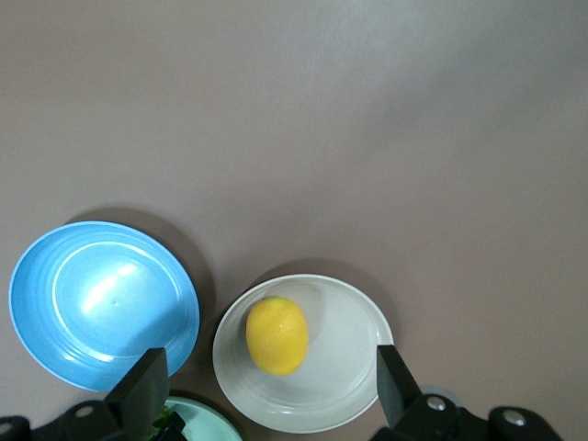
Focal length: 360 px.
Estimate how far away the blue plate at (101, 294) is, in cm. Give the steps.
Real size: about 18.3 cm
Opposite edges: (14, 325), (190, 282)
Size in pixels = sqrt((190 - 14)^2 + (325 - 282)^2) = 181 px
Distance from the camera = focal length * real size / size in pixels = 360 * 18.3 / 181 = 36.4 cm
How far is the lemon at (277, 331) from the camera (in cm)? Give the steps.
Real size: about 7.6 cm
Opposite edges: (277, 297), (277, 375)
Size in pixels = 375 - 297 = 78 px
Distance from the camera = focal length * real size / size in pixels = 360 * 7.6 / 78 = 35.1 cm
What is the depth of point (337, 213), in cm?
37.2
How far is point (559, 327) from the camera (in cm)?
40.4
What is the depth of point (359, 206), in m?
0.37
